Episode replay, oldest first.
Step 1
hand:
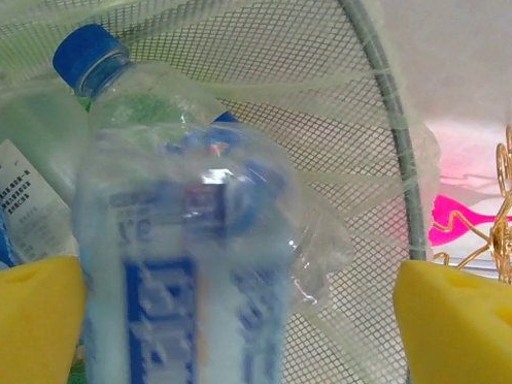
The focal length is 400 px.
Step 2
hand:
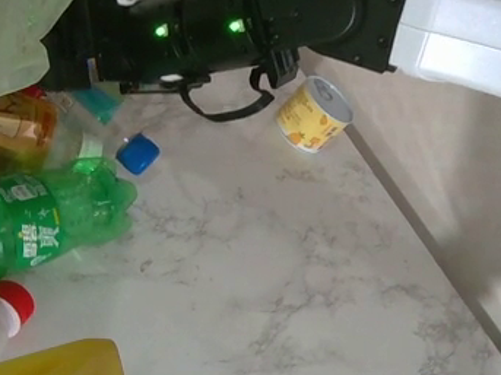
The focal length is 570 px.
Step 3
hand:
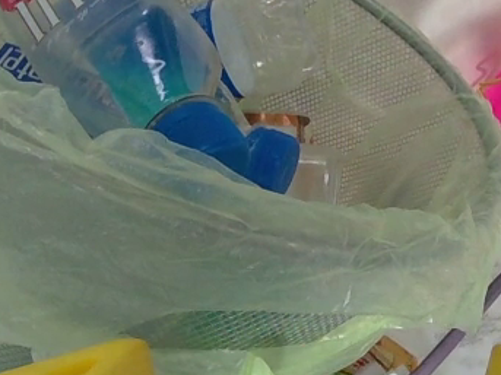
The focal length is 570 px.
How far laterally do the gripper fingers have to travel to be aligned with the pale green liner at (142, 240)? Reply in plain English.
1.7 inches to the left to line up with the pale green liner at (142, 240).

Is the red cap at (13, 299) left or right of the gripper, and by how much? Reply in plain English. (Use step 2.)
7.0 inches to the left to line up with the red cap at (13, 299).

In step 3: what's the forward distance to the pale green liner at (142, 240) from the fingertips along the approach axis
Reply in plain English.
Something like 1.9 inches.

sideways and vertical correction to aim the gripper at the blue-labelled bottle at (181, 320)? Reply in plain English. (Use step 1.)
0.5 inches to the left and 0.4 inches down should do it.

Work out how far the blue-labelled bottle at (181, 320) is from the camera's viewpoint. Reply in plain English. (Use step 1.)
That's 3.8 inches.

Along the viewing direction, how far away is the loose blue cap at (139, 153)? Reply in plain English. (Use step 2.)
I'd say 18.1 inches.

